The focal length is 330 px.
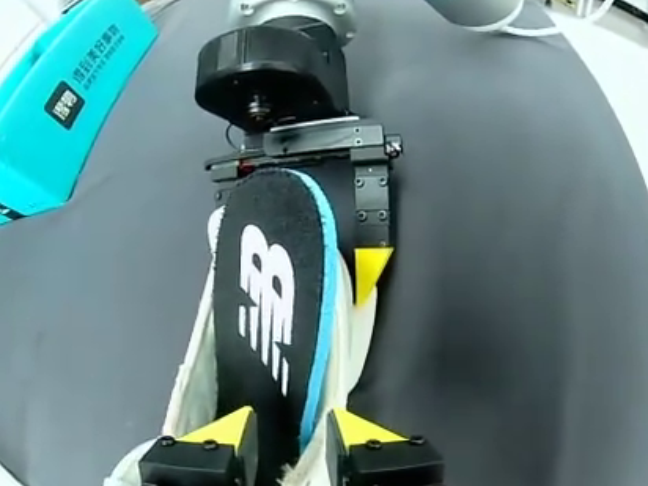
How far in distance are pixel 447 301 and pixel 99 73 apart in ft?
1.796

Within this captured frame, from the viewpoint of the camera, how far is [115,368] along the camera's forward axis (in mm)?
241

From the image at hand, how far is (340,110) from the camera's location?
191mm

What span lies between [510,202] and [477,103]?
0.112 m

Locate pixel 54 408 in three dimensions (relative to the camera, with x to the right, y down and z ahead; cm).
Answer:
(-28.9, 17.0, 23.6)

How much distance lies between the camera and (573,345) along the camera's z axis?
18.3cm

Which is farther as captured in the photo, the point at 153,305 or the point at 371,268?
the point at 153,305

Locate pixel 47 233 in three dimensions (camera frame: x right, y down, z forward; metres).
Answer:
(-0.370, -0.026, 0.337)

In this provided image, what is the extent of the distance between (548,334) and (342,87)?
21.7cm

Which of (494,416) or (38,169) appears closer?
(494,416)

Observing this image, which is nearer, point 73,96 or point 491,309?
point 491,309

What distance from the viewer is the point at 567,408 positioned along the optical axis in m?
0.166

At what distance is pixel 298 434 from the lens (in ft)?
0.361

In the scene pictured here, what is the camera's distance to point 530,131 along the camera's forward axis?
25.7cm

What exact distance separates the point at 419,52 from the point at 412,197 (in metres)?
0.198

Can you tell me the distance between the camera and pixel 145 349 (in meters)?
0.243

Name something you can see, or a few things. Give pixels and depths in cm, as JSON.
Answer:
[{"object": "white fabric shoe", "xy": [205, 371], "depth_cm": 14.6}]

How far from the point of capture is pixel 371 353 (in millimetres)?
211
